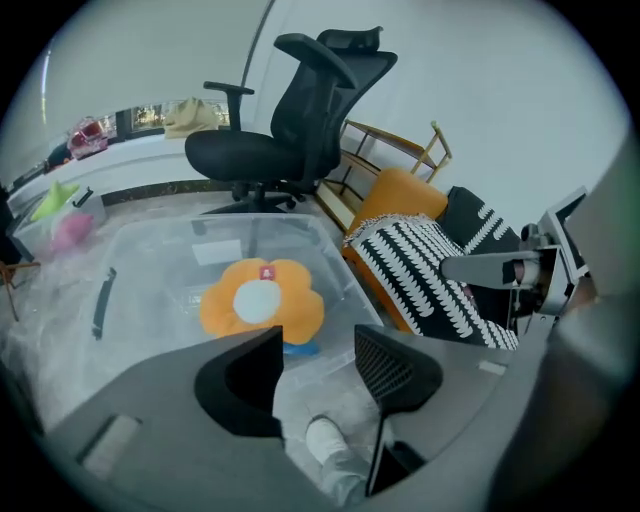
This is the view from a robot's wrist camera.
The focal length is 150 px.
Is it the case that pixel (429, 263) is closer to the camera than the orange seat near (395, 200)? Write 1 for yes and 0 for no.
1
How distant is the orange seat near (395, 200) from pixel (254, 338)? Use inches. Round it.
roughly 20 in
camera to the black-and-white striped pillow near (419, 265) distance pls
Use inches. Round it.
roughly 15 in
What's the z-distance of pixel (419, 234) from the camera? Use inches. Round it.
roughly 18 in
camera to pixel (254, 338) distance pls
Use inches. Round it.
roughly 3 in
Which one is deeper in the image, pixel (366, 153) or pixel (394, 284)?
pixel (366, 153)
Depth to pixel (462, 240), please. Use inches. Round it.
roughly 25 in
